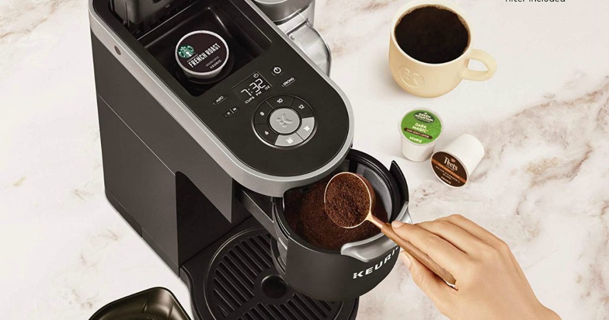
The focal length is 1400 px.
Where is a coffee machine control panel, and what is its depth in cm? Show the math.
Pixel: (278, 117)
Edges: (191, 104), (348, 131)
Size in the image = sqrt((348 - 191)^2 + (131 - 104)^2) = 159 px
Physical size: about 13.5 cm
Depth = focal length * physical size / size in the image = 1400 * 13.5 / 159 = 118.9 cm
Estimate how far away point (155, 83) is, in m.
1.20
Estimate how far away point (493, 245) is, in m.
1.19
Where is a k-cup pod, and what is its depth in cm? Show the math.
Pixel: (458, 160)
Edges: (439, 179), (478, 140)
Size in the image = sqrt((478 - 439)^2 + (179 - 140)^2) = 55 px
Physical size: about 6.0 cm
Depth = focal length * physical size / size in the image = 1400 * 6.0 / 55 = 152.7 cm
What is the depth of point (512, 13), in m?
1.65
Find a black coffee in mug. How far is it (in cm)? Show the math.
Pixel: (432, 34)
Edges: (395, 30), (468, 39)
Size in the image = sqrt((468 - 395)^2 + (39 - 30)^2) = 74 px
Physical size: about 8.2 cm
Depth = focal length * physical size / size in the image = 1400 * 8.2 / 74 = 155.1 cm
